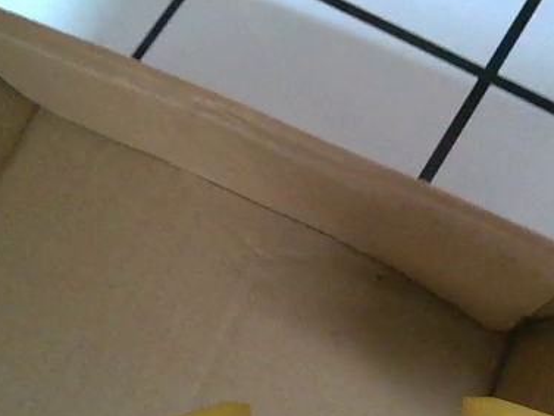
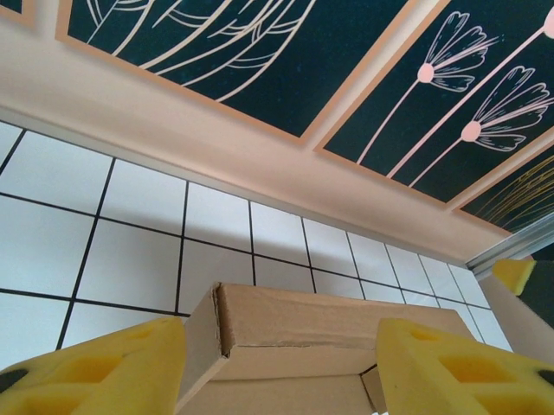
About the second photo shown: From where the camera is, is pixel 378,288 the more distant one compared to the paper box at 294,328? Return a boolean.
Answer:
true
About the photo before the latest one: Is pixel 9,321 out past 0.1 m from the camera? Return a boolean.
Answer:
true
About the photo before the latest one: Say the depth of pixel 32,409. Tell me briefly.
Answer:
Maybe 0.168 m.
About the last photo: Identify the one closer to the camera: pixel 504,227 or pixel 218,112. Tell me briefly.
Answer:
Pixel 218,112, I think.
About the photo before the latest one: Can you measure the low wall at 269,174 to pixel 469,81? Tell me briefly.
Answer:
0.069 m
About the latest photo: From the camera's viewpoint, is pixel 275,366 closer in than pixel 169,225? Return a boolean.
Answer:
true
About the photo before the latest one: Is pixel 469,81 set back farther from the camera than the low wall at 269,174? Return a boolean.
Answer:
true
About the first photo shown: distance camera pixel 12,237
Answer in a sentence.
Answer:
I'd estimate 0.185 m.
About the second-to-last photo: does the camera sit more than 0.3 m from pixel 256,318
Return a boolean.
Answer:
false
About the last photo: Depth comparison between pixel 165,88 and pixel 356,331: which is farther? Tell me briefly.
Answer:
Looks like pixel 165,88.
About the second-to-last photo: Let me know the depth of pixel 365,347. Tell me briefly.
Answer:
Approximately 0.153 m.
